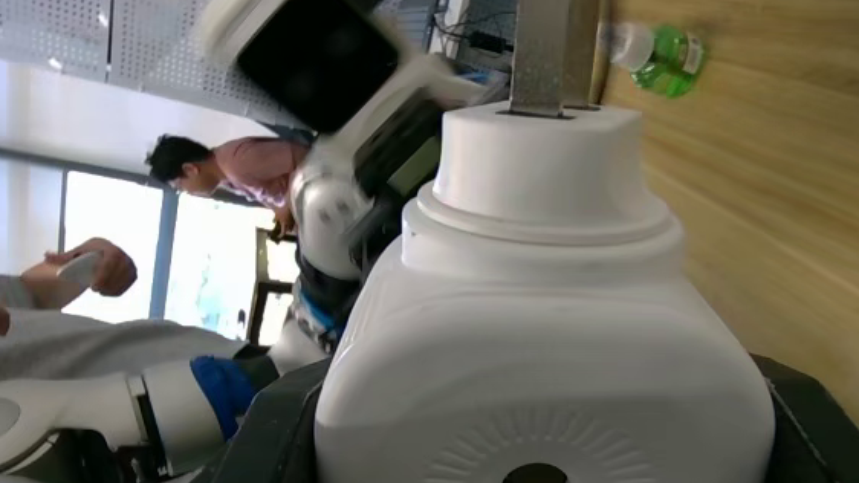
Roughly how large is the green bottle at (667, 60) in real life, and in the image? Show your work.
True size: about 6.3 cm
Edge pixels: (612, 41), (698, 71)
Size in the image = sqrt((698 - 612)^2 + (71 - 41)^2) = 91 px
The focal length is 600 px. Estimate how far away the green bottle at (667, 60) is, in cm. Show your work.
Depth = focal length * true size / size in the image = 600 * 6.3 / 91 = 41.5 cm
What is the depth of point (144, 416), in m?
0.32
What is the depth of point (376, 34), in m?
0.17
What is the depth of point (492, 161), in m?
0.07
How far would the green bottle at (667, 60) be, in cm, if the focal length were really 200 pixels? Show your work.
Depth = focal length * true size / size in the image = 200 * 6.3 / 91 = 13.8 cm
